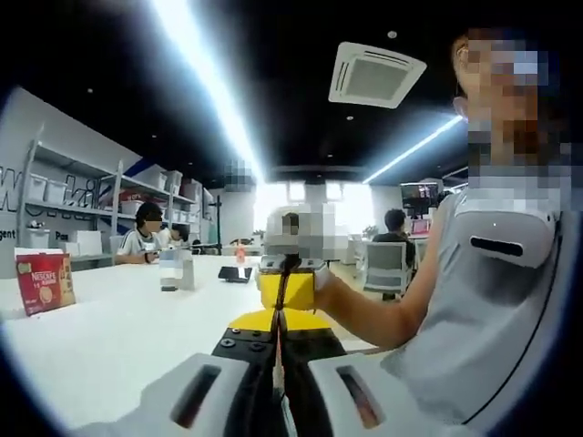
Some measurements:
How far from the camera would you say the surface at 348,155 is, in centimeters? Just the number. 393.8
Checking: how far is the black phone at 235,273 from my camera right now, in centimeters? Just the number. 92.8
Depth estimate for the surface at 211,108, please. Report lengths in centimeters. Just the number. 219.6
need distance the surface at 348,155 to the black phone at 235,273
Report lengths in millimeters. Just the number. 3845
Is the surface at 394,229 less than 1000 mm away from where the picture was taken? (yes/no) No
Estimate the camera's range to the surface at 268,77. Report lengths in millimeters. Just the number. 1709
